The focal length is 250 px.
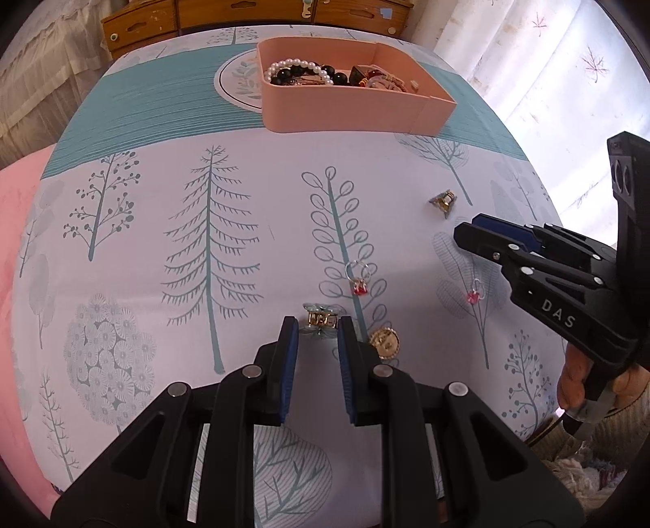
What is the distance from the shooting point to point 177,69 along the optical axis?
0.237m

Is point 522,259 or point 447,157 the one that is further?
point 447,157

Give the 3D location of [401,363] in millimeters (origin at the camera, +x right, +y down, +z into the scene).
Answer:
(54, 69, 147)

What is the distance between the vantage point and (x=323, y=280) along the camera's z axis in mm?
160

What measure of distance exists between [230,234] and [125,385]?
13.1 cm

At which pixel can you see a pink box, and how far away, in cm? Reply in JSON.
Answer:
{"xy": [349, 110], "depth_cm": 19.2}

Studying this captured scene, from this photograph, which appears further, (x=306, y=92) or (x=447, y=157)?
(x=447, y=157)

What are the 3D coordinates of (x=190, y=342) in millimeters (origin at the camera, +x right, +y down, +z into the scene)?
(-78, 52, 133)

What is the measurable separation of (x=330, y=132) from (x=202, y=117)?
0.129m

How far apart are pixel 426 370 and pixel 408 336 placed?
2.8 cm

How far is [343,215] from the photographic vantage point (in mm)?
180

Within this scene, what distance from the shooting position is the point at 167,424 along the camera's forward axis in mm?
49

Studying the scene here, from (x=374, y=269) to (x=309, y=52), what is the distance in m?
0.274

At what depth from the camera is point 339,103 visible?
18.3cm

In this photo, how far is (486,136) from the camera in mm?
273

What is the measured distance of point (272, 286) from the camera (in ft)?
0.503

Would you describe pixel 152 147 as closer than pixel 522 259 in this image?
No

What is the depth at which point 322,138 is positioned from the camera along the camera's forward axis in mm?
208

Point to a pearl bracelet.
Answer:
[302, 63]

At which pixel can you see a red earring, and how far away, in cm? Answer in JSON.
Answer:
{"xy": [360, 284], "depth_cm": 15.7}

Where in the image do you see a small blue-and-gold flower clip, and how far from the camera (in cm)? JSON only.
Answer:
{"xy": [321, 319], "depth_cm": 14.0}
